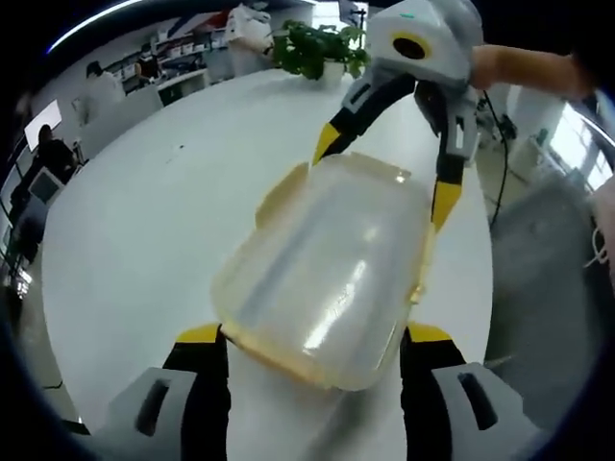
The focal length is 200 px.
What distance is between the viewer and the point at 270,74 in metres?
0.895

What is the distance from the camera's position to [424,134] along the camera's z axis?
1.386 ft

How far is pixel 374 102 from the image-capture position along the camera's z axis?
0.158 m

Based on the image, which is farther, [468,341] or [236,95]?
[236,95]

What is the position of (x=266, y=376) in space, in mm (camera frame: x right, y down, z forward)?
(-38, 117, 130)

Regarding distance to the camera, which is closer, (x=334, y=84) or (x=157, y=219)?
(x=157, y=219)

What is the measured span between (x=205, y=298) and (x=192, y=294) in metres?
0.015

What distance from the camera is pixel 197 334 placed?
8.0 cm

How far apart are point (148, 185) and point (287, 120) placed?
322 mm

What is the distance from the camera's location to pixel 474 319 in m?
0.156

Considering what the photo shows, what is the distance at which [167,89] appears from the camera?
214.8cm

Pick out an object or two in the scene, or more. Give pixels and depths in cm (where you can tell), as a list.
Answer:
- clear plastic container (327, 264)
- potted plant (311, 53)
- white table (144, 221): 22.0 cm
- yellow latch (274, 197)

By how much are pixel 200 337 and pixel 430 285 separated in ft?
0.684

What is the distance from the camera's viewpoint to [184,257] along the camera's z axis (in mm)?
191

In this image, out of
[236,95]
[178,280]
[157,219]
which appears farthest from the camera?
[236,95]

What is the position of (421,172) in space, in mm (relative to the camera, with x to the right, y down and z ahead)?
(188, -101, 308)

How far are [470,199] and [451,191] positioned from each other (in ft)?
0.747

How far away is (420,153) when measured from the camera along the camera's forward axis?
353mm
